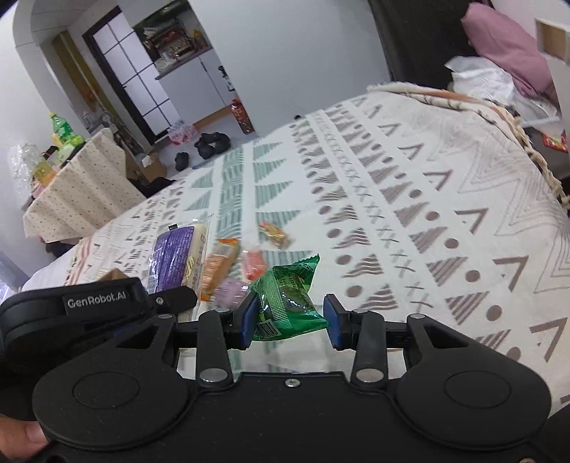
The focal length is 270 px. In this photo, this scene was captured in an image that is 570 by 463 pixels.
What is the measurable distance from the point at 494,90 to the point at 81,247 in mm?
1249

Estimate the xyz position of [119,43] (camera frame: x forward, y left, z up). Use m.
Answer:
(2.019, 2.044, 2.247)

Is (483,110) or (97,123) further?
(97,123)

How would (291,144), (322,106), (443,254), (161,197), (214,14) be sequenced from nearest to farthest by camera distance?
(443,254)
(291,144)
(161,197)
(214,14)
(322,106)

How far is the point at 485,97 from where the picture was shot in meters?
0.389

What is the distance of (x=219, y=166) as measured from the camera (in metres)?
0.616

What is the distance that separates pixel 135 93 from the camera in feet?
8.319

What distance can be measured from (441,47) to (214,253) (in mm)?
678

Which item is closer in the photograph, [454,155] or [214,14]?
[454,155]

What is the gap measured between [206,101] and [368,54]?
177.7 centimetres

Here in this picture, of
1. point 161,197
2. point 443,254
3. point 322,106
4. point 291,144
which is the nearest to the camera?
point 443,254

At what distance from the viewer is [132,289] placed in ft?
0.353

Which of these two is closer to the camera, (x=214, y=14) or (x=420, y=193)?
(x=420, y=193)

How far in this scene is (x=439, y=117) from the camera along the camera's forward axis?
1.174 ft

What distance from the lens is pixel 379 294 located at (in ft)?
0.834

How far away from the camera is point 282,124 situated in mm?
1574

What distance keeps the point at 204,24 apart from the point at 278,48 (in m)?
0.452

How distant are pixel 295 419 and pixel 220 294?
0.283 m

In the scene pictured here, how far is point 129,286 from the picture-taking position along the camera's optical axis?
0.107m

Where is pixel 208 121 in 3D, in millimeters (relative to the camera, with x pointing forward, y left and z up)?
(2536, 891, 1190)

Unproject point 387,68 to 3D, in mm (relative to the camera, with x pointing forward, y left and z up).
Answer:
(1344, -593, 1028)

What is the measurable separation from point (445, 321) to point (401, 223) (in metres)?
0.134

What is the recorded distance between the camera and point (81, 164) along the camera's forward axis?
74.1 centimetres
